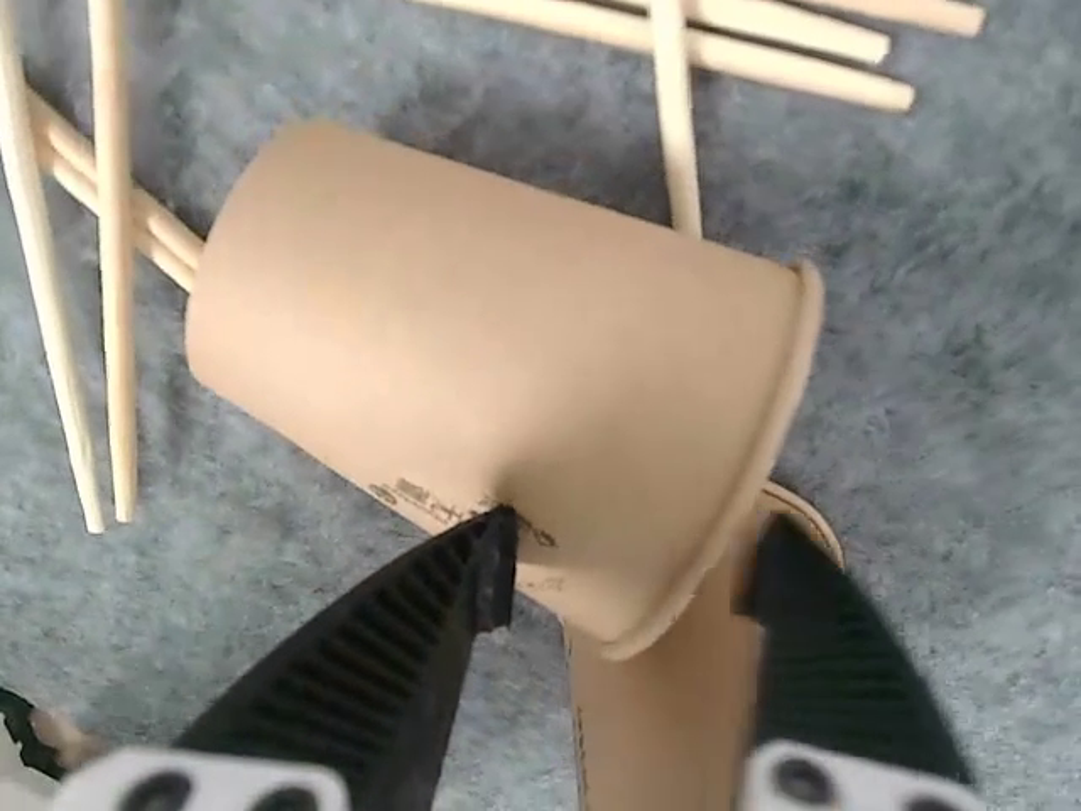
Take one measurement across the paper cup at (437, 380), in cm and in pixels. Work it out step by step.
Physical span: about 9.7 cm
Opposite edges: (188, 307), (767, 477)
Span in the image = sqrt((767 - 188)^2 + (477 - 307)^2) = 603 px
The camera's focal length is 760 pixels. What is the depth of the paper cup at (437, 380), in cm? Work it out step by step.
Distance = focal length * physical span / span in the image = 760 * 9.7 / 603 = 12.2 cm
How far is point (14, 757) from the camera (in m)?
0.24
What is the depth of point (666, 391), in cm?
10.8
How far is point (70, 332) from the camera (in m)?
0.17
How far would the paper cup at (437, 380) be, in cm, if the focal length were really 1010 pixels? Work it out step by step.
Distance = focal length * physical span / span in the image = 1010 * 9.7 / 603 = 16.2 cm
